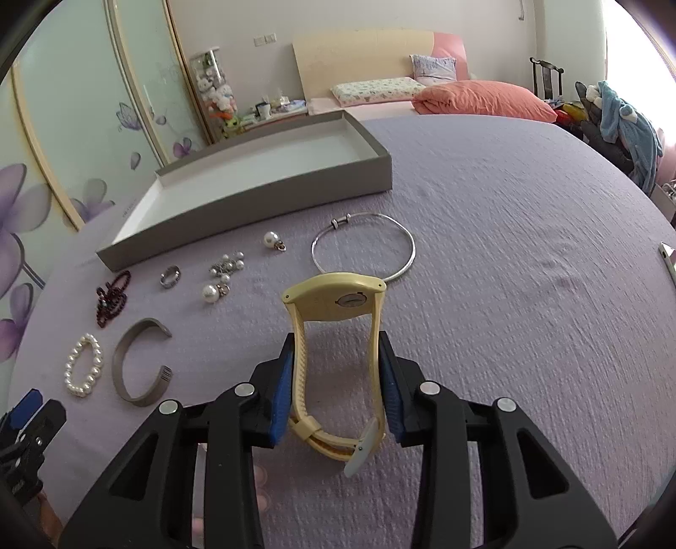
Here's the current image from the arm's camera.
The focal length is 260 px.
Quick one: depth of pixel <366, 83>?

Close to 1587 mm.

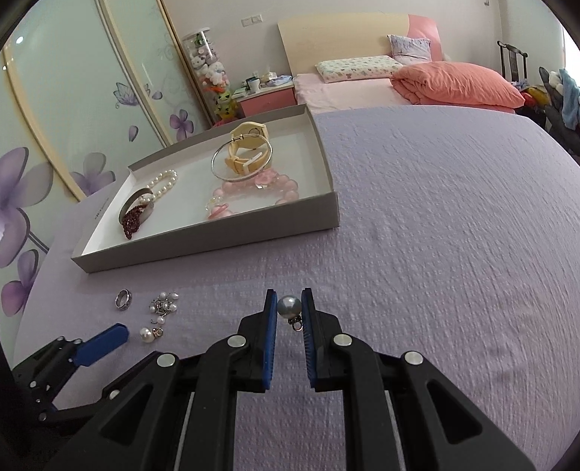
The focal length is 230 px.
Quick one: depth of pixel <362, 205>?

Close to 185 mm.

